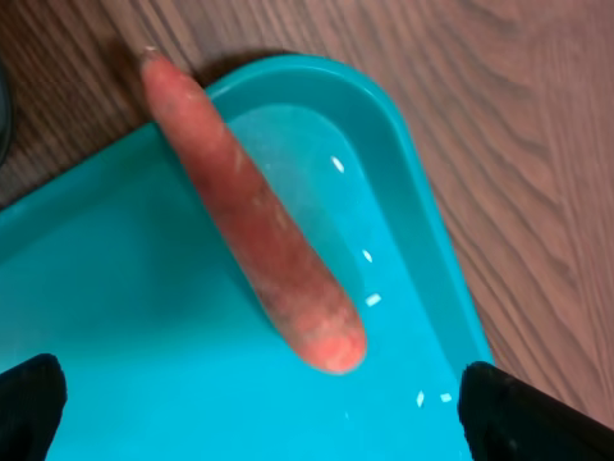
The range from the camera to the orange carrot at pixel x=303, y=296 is 14cm.
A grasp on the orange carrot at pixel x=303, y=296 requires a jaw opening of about 2cm.
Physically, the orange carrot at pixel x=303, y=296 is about 13cm in length.
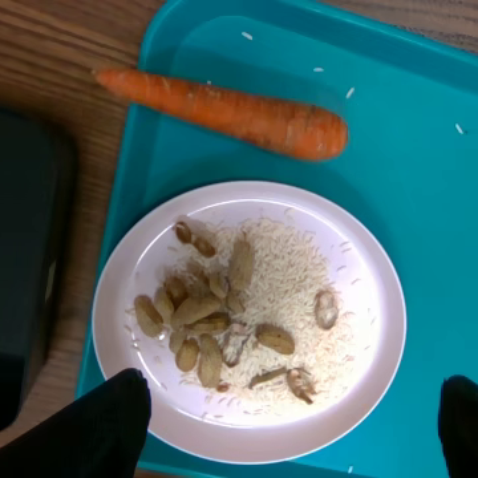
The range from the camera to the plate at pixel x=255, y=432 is 29cm.
